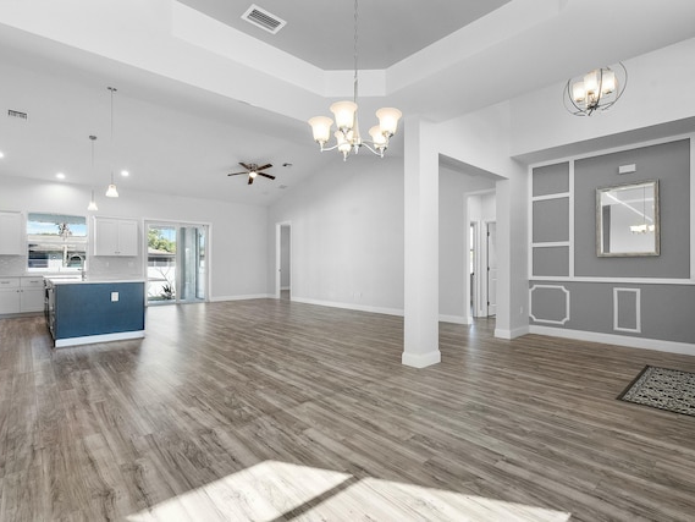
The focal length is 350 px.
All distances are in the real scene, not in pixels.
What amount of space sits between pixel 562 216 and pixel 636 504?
4.57 m

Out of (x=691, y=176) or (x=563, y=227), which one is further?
(x=563, y=227)

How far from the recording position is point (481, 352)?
4.42m

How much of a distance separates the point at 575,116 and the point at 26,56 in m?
5.87

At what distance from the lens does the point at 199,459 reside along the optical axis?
2040 millimetres

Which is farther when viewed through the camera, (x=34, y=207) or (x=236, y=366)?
(x=34, y=207)

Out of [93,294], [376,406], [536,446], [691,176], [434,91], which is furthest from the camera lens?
[93,294]

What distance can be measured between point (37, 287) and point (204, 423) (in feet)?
24.7

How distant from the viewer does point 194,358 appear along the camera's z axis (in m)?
4.19

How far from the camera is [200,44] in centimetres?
302

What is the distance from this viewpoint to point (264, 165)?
828 cm

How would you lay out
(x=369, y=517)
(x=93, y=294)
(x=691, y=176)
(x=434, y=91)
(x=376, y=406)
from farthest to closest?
1. (x=93, y=294)
2. (x=691, y=176)
3. (x=434, y=91)
4. (x=376, y=406)
5. (x=369, y=517)

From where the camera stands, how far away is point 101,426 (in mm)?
2456

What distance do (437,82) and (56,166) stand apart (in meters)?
7.96

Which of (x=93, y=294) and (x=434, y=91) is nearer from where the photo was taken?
(x=434, y=91)

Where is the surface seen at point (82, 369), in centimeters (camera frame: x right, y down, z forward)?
(-285, 117, 379)

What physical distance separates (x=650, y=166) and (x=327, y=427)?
17.3ft

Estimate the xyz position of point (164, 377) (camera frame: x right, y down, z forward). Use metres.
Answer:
(-1.83, 1.16, 3.52)

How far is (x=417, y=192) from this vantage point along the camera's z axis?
3917 millimetres

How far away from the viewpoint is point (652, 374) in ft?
11.5

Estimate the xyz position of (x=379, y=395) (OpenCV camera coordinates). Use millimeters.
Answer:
(277, 1163, 3007)

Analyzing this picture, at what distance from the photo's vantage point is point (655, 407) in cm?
272

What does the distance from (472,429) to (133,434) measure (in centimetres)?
227
